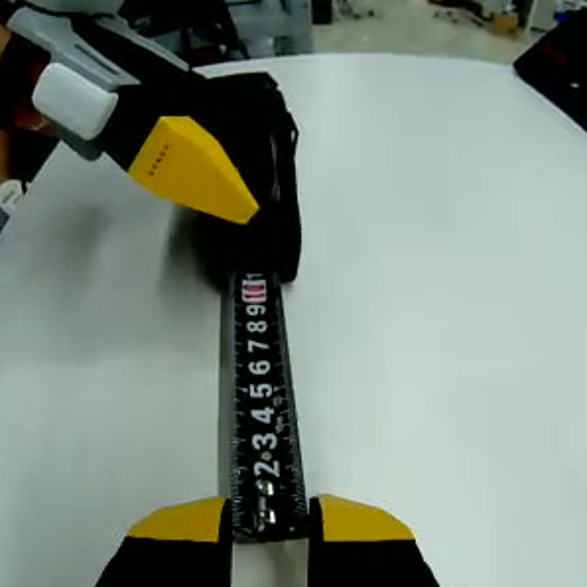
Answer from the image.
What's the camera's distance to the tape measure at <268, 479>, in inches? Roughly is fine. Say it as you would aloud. five inches
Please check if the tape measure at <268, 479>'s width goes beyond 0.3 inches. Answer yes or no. yes
